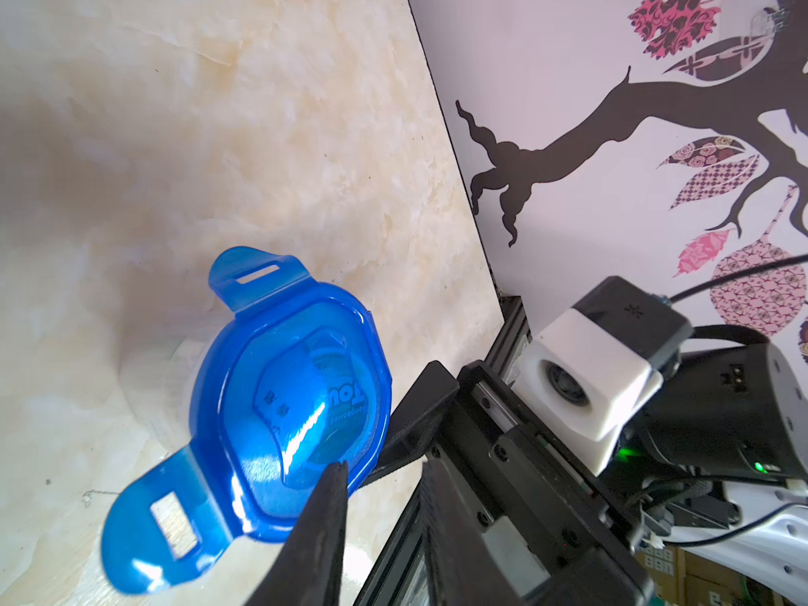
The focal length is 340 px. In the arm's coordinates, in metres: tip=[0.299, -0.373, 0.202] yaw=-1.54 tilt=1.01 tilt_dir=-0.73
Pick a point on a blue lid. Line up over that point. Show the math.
Blue lid: pixel (290, 409)
Spot straight below the gripper: (300, 456)
Error right in the image: about -0.006 m
Error up in the image: about 0.015 m
Image right, in the arm's axes = (cos(yaw), sin(yaw)) = (cos(-1.54), sin(-1.54)) = (0.031, -1.000)
Image up, in the arm's axes = (-sin(yaw), cos(yaw)) = (1.000, 0.031)
Move = error right * image right + error up * image up = -0.006 * (0.031, -1.000) + 0.015 * (1.000, 0.031) = (0.015, 0.006) m
Goal = tip + move = (0.299, -0.373) + (0.015, 0.006) = (0.314, -0.367) m
Distance to move = sqrt(0.015^2 + 0.006^2) = 0.016 m
Lined up before moving (within 0.02 m)? 0.016 < 0.02, so yes
